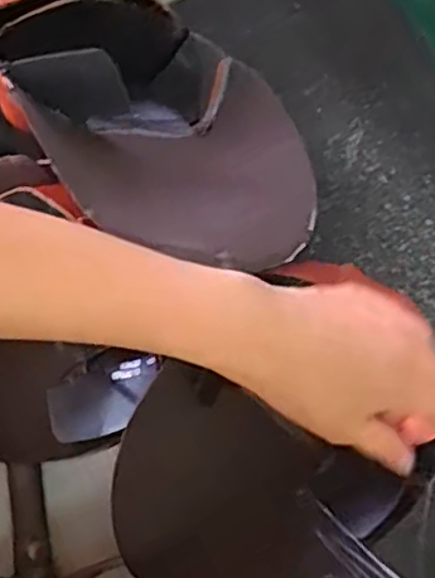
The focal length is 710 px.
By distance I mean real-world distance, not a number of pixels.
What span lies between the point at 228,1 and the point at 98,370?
0.322m

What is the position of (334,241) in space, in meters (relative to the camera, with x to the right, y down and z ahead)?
(0.086, -0.037, 0.544)

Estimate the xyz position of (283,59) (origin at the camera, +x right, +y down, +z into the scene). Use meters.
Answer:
(0.053, -0.186, 0.574)

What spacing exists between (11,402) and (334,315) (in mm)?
266

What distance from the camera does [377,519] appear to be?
0.466 meters

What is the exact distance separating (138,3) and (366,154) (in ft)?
0.697

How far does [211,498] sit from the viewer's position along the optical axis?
18.77 inches

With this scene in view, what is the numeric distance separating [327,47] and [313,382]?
1.149 ft

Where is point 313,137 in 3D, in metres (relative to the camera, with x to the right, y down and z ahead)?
(0.074, -0.120, 0.565)

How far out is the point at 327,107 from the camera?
57.1 centimetres

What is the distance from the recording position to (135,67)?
0.481 m

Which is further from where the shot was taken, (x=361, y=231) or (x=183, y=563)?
(x=361, y=231)

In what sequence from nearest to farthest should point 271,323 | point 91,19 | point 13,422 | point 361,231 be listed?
point 271,323 < point 91,19 < point 13,422 < point 361,231

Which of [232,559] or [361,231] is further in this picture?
[361,231]

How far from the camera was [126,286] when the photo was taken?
303 mm

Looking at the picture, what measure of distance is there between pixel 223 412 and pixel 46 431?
0.127 m

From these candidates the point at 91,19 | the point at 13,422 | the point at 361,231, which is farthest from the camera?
the point at 361,231

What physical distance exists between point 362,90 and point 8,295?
0.381m

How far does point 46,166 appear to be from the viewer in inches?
17.28

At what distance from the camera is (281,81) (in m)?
0.571

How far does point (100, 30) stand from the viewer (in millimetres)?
459

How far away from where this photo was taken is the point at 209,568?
18.81 inches

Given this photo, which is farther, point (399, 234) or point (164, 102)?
point (399, 234)
